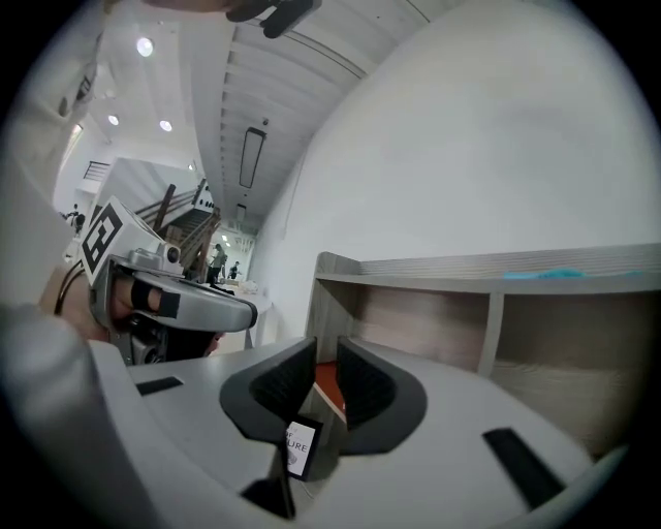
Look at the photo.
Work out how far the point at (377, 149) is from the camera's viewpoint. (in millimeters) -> 470
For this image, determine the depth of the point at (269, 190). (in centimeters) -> 276.0
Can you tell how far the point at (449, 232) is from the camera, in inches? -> 9.5
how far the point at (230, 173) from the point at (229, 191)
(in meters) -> 0.745
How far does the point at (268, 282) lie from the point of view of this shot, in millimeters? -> 1498
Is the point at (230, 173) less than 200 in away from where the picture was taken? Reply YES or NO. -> YES.
